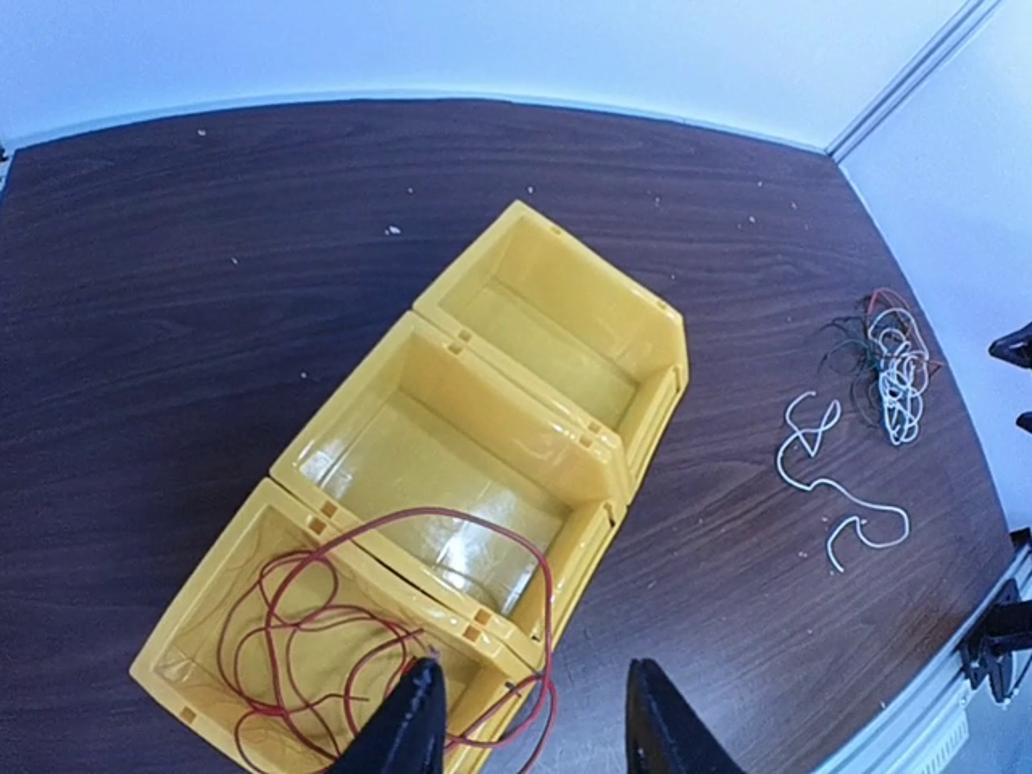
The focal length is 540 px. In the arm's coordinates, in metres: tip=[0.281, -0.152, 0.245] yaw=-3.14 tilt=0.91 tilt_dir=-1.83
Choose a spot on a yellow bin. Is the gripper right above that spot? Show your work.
Yellow bin: at (565, 323)
Going straight down, the gripper lands at: (408, 652)
Offset right in the image ≈ 0.098 m
Offset up in the image ≈ 0.243 m
Image right, in the arm's axes = (cos(yaw), sin(yaw)) = (cos(-3.14), sin(-3.14)) = (-1.000, -0.002)
Image up, in the arm's axes = (-sin(yaw), cos(yaw)) = (0.002, -1.000)
Move = offset right × image right + offset up × image up = 0.098 × (-1.000, -0.002) + 0.243 × (0.002, -1.000) = (-0.098, -0.243) m
Target = tip + move = (0.281, -0.152) + (-0.098, -0.243) = (0.183, -0.395) m
Length of the move = √((-0.098)² + (-0.243)²) = 0.262 m
Lined up (within 0.02 m)? 0.262 ≥ 0.02, so no
